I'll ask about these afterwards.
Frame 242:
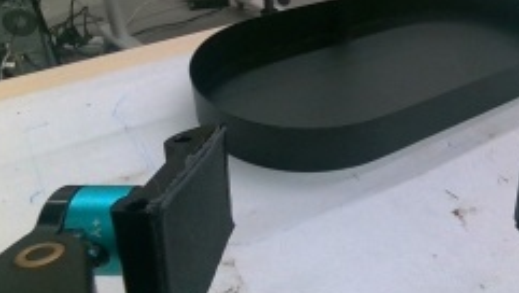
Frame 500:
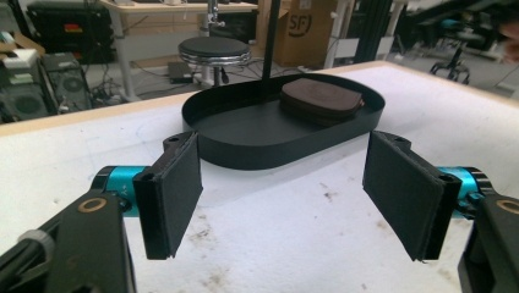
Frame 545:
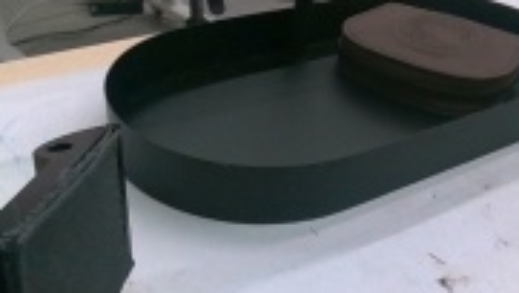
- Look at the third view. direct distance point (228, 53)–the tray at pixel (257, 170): 0.148 m
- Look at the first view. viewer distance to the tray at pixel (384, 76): 0.336 m
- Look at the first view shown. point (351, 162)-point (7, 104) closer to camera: point (351, 162)
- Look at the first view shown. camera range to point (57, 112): 0.330 m
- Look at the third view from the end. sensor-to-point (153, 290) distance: 0.078 m
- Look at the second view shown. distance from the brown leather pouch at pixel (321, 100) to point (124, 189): 0.316 m
